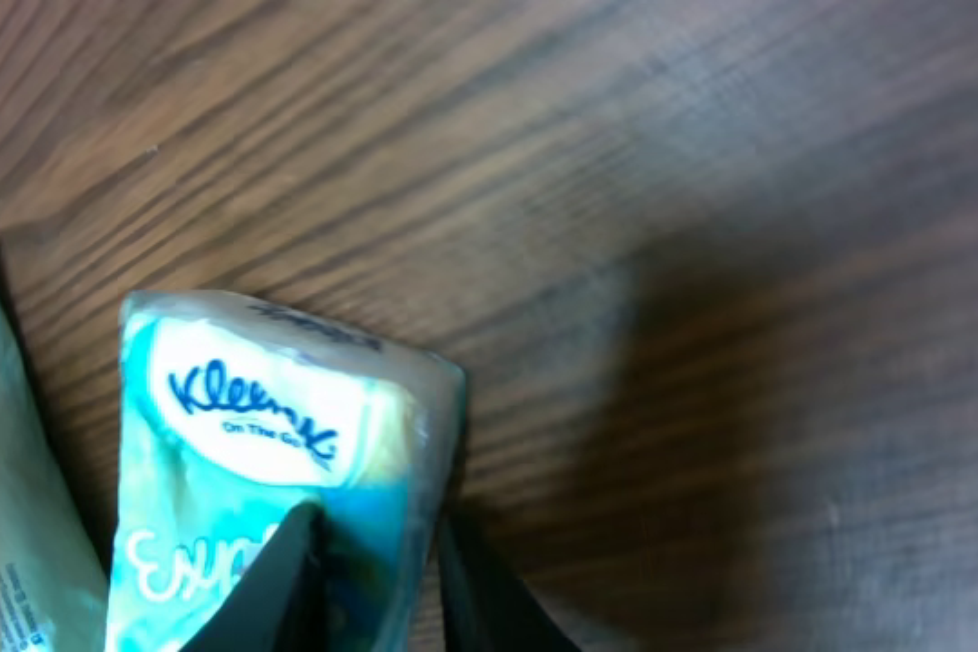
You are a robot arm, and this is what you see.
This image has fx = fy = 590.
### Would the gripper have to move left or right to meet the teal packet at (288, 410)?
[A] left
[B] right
[A]

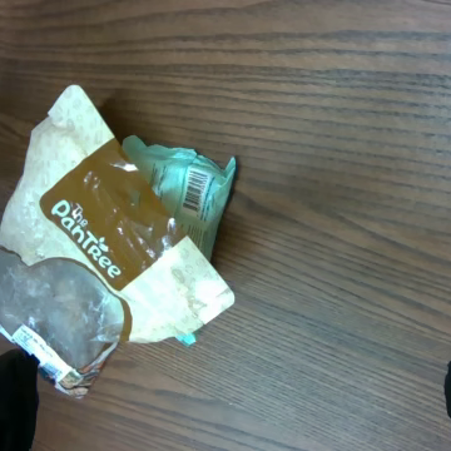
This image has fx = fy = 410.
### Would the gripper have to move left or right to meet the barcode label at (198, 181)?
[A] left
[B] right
[A]

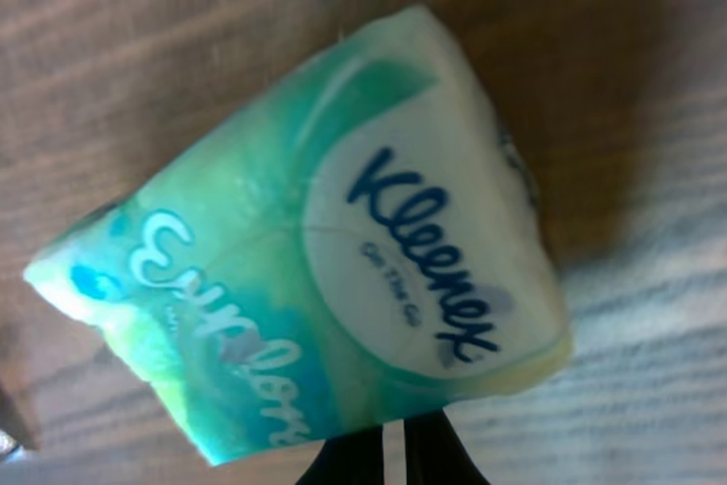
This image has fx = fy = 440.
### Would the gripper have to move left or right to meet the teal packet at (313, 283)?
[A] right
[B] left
[B]

